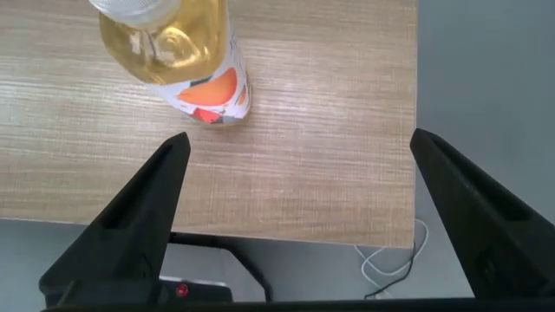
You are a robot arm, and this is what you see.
- Estimate depth: the bottle near (187, 61). Answer in a sentence.
- The camera sees the bottle near (187, 61) at a depth of 14.5 cm.
- Estimate depth: the spot at (94, 251). Answer in a sentence.
- The camera sees the spot at (94, 251) at a depth of 6.6 cm.
- Estimate depth: the spot at (297, 282). Answer in a sentence.
- The camera sees the spot at (297, 282) at a depth of 100.2 cm.
- Estimate depth: the spot at (434, 34). Answer in a sentence.
- The camera sees the spot at (434, 34) at a depth of 107.6 cm.
- Estimate depth: the spot at (392, 71). Answer in a sentence.
- The camera sees the spot at (392, 71) at a depth of 29.1 cm.
- Estimate depth: the spot at (137, 112). Answer in a sentence.
- The camera sees the spot at (137, 112) at a depth of 29.0 cm.
- Need depth of the spot at (367, 58) from the camera. Answer in a sentence.
- From the lens, the spot at (367, 58) is about 29.3 cm away.
